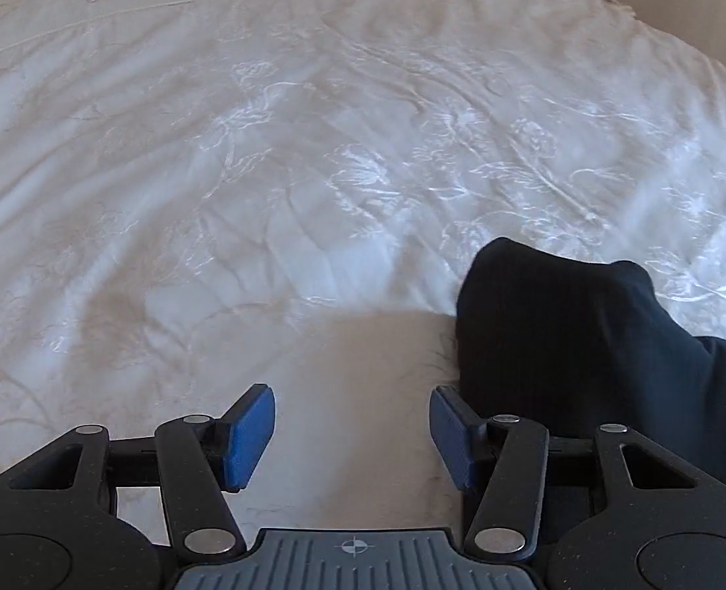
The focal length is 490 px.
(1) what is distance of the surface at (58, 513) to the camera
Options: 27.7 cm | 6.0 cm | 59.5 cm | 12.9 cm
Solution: 6.0 cm
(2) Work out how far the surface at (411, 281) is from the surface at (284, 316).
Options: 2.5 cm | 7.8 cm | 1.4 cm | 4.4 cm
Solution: 7.8 cm
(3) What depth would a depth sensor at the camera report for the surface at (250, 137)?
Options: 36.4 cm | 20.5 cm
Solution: 36.4 cm
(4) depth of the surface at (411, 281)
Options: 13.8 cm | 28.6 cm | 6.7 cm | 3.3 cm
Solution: 28.6 cm
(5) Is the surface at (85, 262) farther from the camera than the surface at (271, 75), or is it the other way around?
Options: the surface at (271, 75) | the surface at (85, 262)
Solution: the surface at (271, 75)
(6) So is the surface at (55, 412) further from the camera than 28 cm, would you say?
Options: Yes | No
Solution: No
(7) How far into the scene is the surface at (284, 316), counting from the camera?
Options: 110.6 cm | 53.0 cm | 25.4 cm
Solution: 25.4 cm
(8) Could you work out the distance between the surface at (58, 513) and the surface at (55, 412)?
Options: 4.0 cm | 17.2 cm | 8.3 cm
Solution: 17.2 cm
